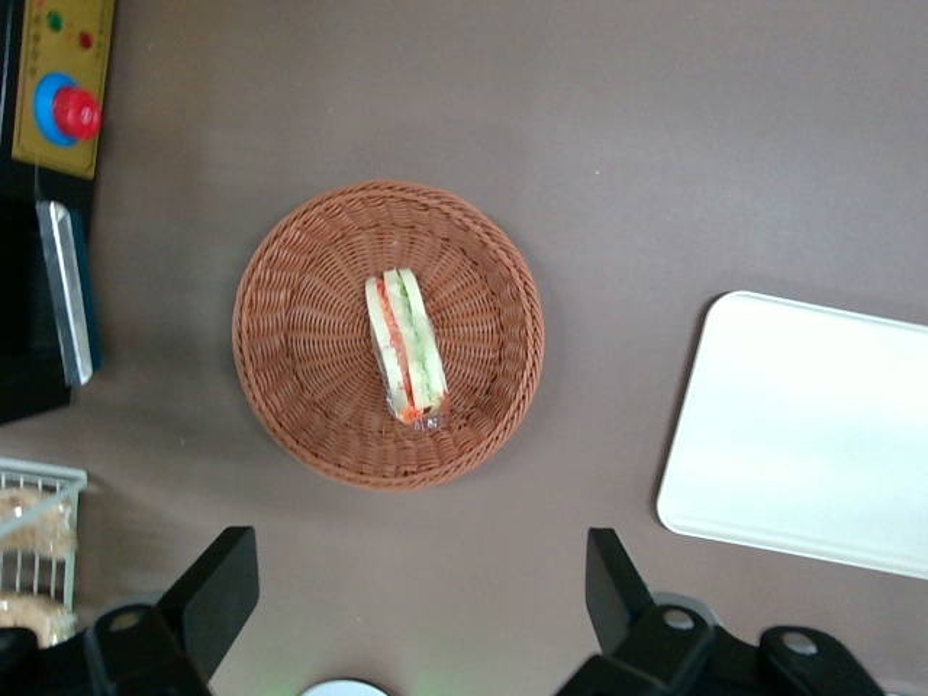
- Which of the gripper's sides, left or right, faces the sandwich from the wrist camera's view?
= left
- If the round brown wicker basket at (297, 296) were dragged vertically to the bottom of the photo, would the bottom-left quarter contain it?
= yes
